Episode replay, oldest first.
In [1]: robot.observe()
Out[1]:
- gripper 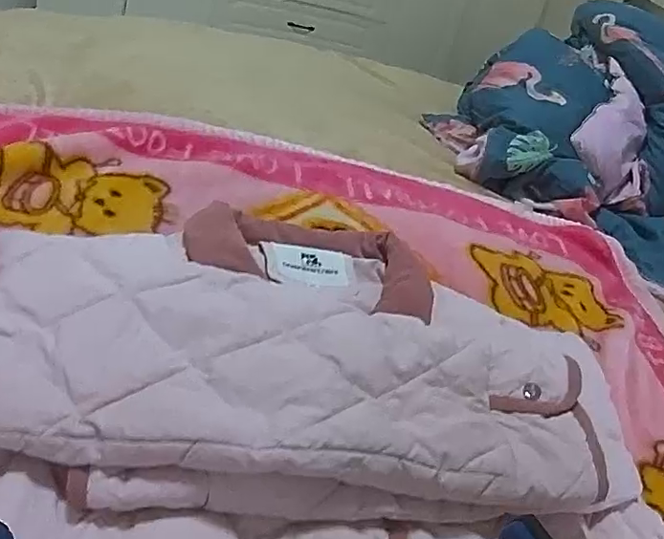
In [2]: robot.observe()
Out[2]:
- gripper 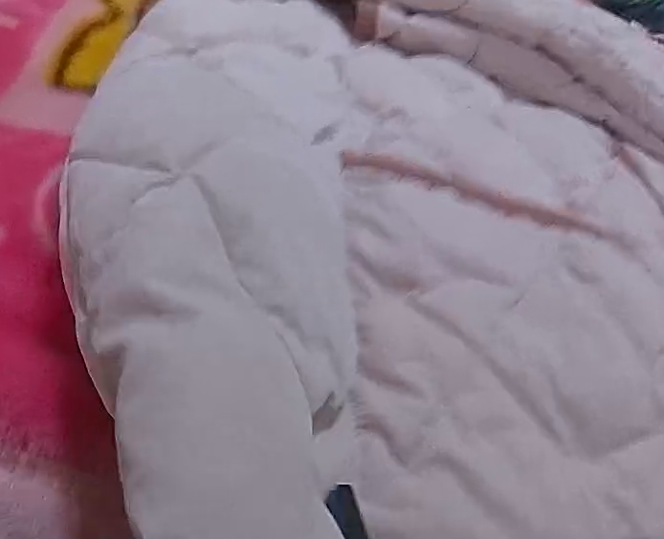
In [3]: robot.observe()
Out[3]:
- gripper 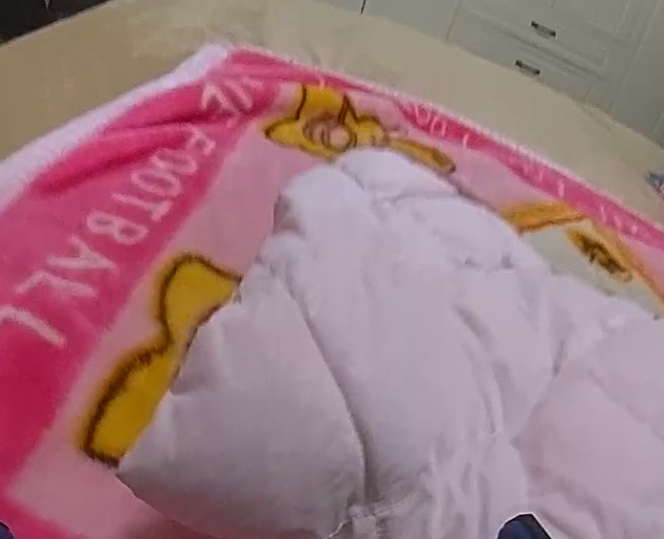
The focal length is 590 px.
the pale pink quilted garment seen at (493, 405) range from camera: 20 centimetres
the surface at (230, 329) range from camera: 16 centimetres
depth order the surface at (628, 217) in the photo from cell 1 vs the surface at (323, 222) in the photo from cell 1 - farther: the surface at (628, 217) in the photo from cell 1
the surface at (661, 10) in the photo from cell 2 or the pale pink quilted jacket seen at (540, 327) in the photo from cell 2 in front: the pale pink quilted jacket seen at (540, 327) in the photo from cell 2
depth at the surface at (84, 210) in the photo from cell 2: 13 centimetres
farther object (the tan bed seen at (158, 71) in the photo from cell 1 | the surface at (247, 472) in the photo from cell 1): the tan bed seen at (158, 71) in the photo from cell 1
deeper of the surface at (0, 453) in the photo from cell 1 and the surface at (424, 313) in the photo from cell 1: the surface at (424, 313) in the photo from cell 1
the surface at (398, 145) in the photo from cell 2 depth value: 23 centimetres
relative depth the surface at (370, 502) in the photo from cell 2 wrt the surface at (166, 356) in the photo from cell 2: 3 centimetres
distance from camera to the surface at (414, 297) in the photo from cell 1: 54 centimetres
